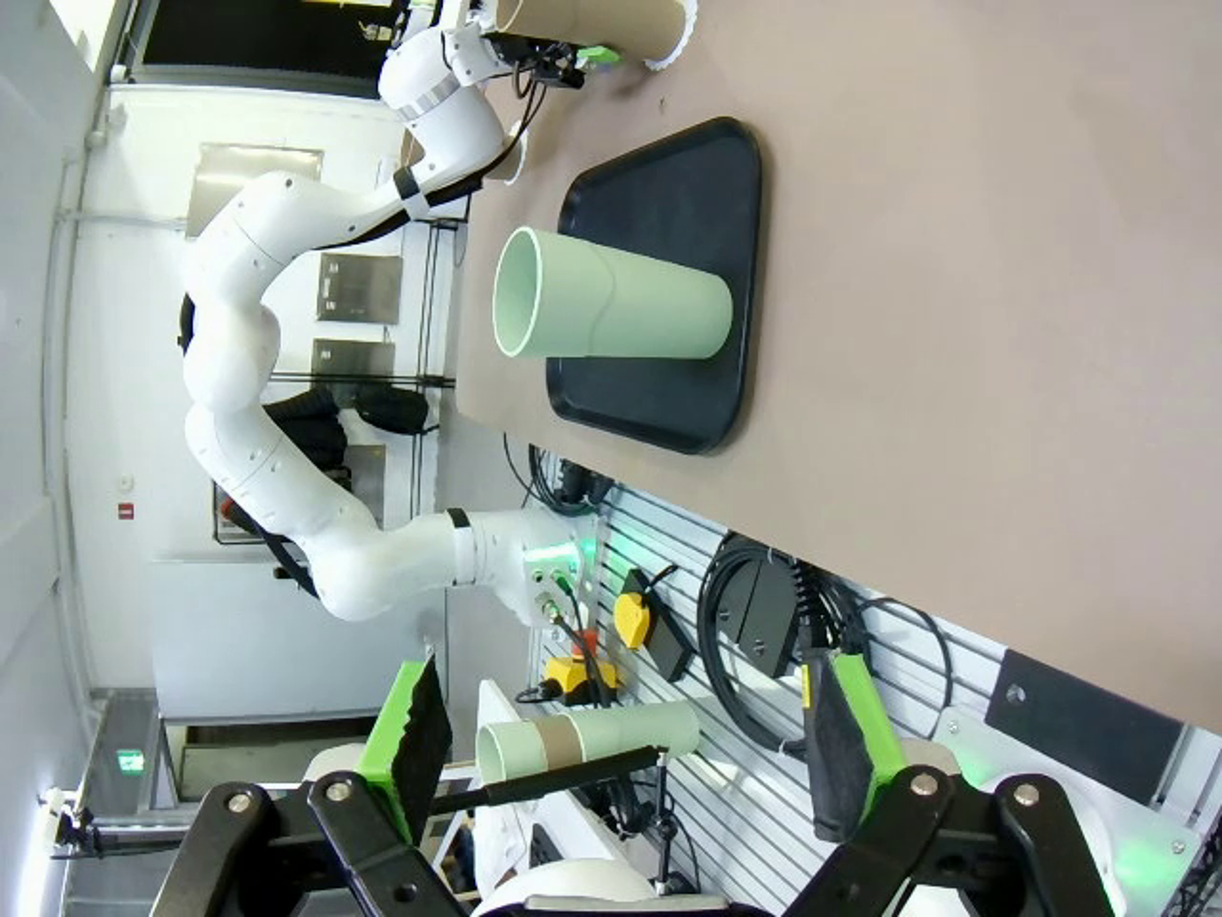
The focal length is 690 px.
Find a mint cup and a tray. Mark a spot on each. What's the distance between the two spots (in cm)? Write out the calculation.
Mint cup: at (569, 297), depth ~ 42.0 cm
Tray: at (680, 199), depth ~ 54.9 cm
Difference in the image plane ~ 14.8 cm
Depth difference = 54.9 - 42.0 = 12.9 cm
Total distance = sqrt(difference in the image plane**2 + depth difference**2) = sqrt(14.8**2 + 12.9**2) = 19.6 cm
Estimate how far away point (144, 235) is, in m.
3.229
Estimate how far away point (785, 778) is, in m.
0.646
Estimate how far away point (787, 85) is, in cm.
42.7
